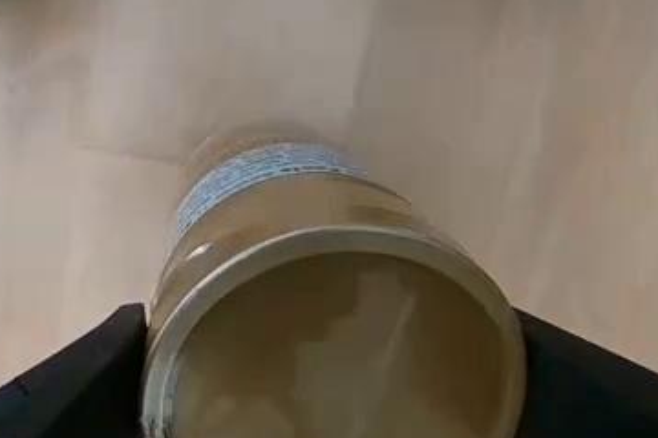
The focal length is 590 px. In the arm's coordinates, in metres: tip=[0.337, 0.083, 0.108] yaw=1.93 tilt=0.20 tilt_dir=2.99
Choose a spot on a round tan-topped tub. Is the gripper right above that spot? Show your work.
Round tan-topped tub: pixel (331, 387)
Spot straight below the gripper: (324, 340)
Gap right in the image ~ -0.004 m
Gap up in the image ~ 0.001 m
Image right, in the arm's axes = (cos(yaw), sin(yaw)) = (cos(1.93), sin(1.93)) = (-0.352, 0.936)
Image up, in the arm's axes = (-sin(yaw), cos(yaw)) = (-0.936, -0.352)
Move = gap right * image right + gap up * image up = -0.004 * (-0.352, 0.936) + 0.001 * (-0.936, -0.352) = (0.000, -0.004) m
Goal = tip + move = (0.337, 0.083) + (0.000, -0.004) = (0.337, 0.079) m
Length of the move = sqrt(0.000**2 + (-0.004)**2) = 0.004 m
Lined up (within 0.02 m)? 0.004 < 0.02, so yes
